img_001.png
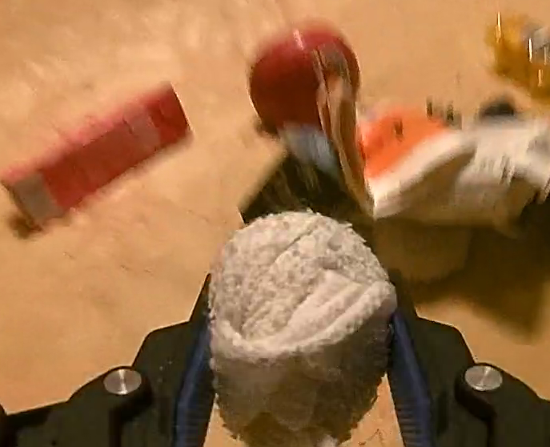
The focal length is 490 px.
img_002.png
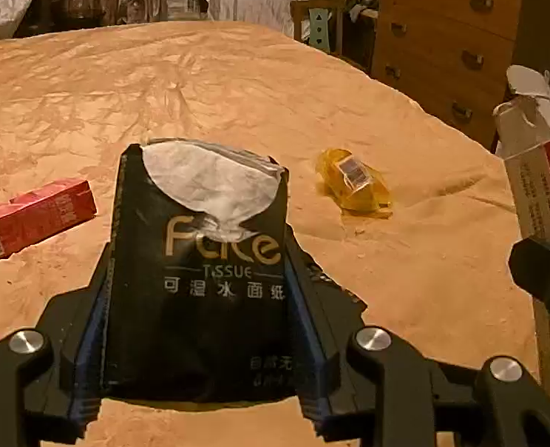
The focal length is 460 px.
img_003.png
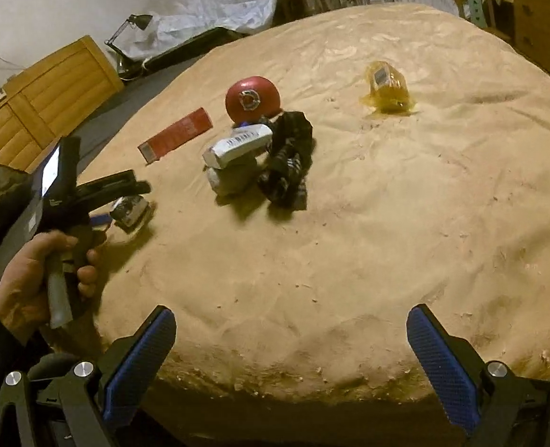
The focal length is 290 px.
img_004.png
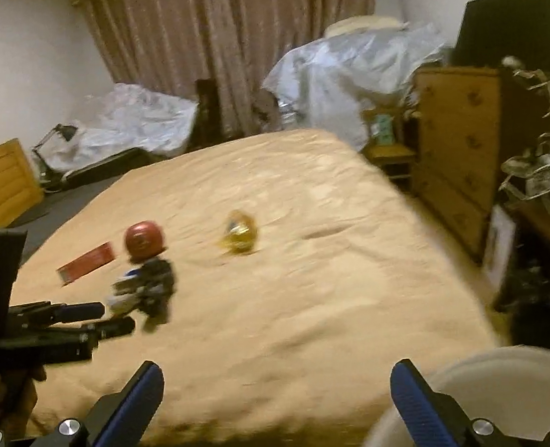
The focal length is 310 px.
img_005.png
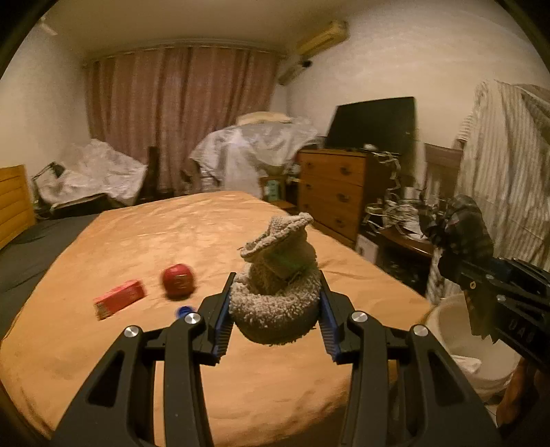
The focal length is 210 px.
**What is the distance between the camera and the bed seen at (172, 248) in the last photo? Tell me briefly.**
Approximately 64.2 centimeters.

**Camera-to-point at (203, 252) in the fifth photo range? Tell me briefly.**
Depth: 61.8 centimeters.

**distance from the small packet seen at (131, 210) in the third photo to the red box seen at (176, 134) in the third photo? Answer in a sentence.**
I'd say 16.8 centimeters.

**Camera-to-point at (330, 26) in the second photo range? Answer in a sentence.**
I'd say 203.0 centimeters.

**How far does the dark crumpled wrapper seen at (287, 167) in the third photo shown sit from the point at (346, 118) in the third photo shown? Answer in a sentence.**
They're about 13.2 centimeters apart.

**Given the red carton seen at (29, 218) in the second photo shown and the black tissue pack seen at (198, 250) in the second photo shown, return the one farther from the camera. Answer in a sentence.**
The red carton, it's more distant.

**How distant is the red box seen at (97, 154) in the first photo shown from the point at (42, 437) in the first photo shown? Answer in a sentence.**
They're about 26.5 centimeters apart.

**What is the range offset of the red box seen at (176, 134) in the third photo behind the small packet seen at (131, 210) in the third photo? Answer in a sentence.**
It's 10.7 centimeters deeper.

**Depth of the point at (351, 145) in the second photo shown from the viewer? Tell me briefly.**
Estimated at 64.2 centimeters.

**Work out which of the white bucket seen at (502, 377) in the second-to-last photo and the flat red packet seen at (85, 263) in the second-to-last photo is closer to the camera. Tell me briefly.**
The white bucket.

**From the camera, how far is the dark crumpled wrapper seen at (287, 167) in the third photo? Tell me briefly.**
25.3 centimeters.

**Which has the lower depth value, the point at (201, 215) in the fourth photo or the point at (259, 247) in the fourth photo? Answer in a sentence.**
It looks like the point at (259, 247) in the fourth photo is nearer.

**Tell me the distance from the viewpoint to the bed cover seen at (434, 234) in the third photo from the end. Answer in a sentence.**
It's 18.3 centimeters away.

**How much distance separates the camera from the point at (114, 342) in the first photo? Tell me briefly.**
Approximately 22.4 centimeters.

